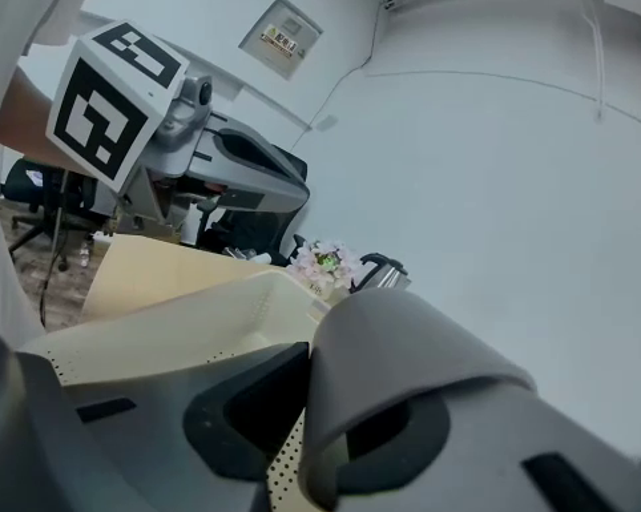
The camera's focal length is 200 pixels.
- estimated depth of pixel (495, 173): 0.635 m
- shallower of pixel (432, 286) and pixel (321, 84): pixel (432, 286)
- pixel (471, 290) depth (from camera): 0.662 m
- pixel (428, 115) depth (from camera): 0.879 m
